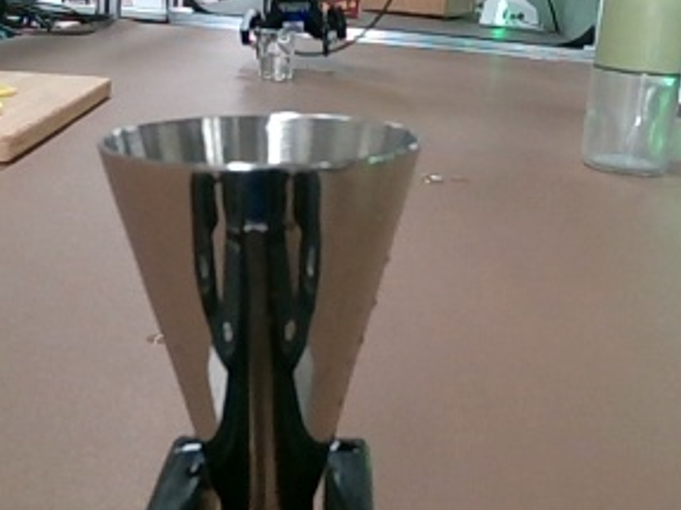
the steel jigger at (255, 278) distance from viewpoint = 5 inches
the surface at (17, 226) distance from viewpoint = 18 inches
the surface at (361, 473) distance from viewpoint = 6 inches
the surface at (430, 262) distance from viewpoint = 19 inches
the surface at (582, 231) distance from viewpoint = 22 inches
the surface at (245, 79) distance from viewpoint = 44 inches
